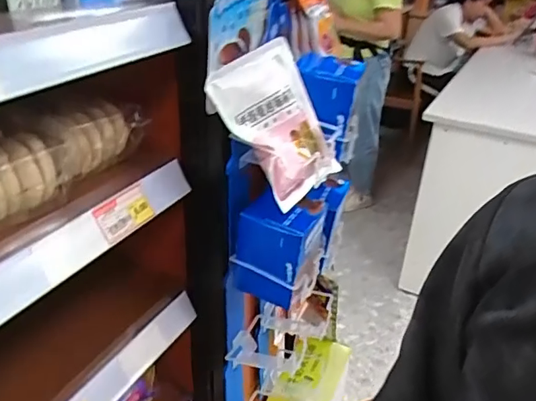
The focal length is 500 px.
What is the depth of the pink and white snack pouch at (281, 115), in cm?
56.6
